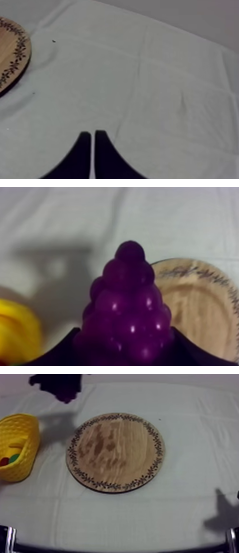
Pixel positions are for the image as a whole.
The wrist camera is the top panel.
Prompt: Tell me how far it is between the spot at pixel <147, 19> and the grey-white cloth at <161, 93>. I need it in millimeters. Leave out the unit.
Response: 278

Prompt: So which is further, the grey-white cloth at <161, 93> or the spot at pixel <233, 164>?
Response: grey-white cloth at <161, 93>

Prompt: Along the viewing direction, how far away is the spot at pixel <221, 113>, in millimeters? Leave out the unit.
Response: 403

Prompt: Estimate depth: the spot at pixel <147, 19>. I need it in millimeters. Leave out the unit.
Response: 589

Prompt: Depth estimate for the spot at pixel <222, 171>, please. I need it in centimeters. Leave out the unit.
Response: 31.2

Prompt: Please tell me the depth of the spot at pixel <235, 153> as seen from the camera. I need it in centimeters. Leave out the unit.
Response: 34.5

